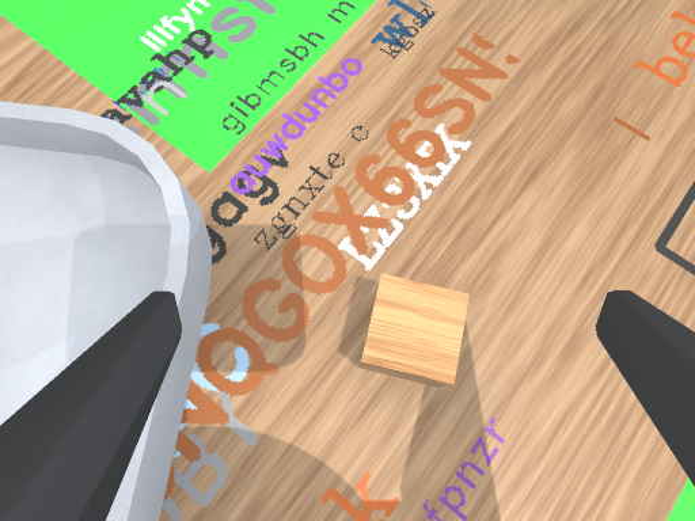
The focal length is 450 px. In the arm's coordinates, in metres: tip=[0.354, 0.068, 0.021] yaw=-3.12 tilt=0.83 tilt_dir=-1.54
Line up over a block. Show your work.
Block: pixel (416, 331)
Going straight down, the gripper lands at: (378, 336)
Offset right in the picture ≈ 0.011 m
Offset up in the picture ≈ 0.002 m
Picture right, in the arm's axes = (cos(yaw), sin(yaw)) = (cos(-3.12), sin(-3.12)) = (-1.000, -0.022)
Picture up, in the arm's axes = (-sin(yaw), cos(yaw)) = (0.022, -1.000)
Move = offset right × picture right + offset up × picture up = 0.011 × (-1.000, -0.022) + 0.002 × (0.022, -1.000) = (-0.011, -0.002) m
Goal = tip + move = (0.354, 0.068) + (-0.011, -0.002) = (0.343, 0.066) m
Distance to move = √((-0.011)² + (-0.002)²) = 0.011 m
Already lined up (within 0.02 m)? 0.011 < 0.02, so yes
